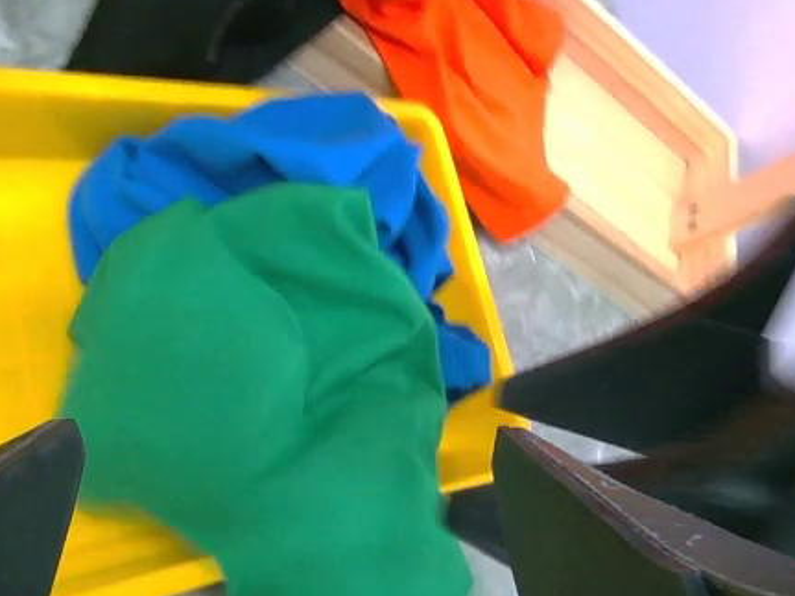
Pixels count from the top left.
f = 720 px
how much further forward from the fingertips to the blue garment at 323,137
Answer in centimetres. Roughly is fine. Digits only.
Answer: 24
